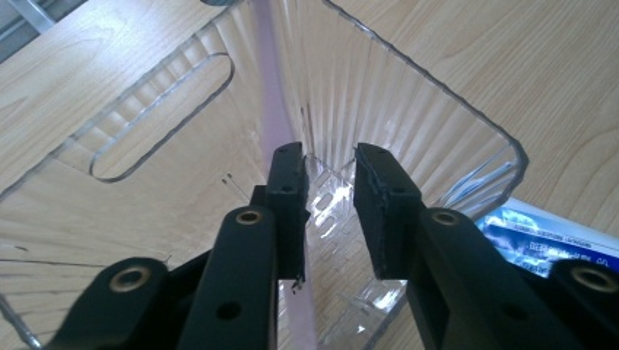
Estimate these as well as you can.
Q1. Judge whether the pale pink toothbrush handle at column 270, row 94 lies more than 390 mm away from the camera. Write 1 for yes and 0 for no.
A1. 0

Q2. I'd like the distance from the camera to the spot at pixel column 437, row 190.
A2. The spot at pixel column 437, row 190 lies at roughly 185 mm from the camera.

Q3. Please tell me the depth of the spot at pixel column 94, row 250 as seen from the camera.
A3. Looking through the camera, the spot at pixel column 94, row 250 is about 189 mm away.

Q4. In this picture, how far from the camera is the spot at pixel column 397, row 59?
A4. From the lens, the spot at pixel column 397, row 59 is about 220 mm away.

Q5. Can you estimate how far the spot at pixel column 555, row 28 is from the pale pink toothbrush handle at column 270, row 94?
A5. The pale pink toothbrush handle at column 270, row 94 and the spot at pixel column 555, row 28 are 204 mm apart.

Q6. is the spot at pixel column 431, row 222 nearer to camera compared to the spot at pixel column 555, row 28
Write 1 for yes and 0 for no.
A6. 1

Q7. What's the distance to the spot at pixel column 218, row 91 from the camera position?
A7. The spot at pixel column 218, row 91 is at a depth of 223 mm.

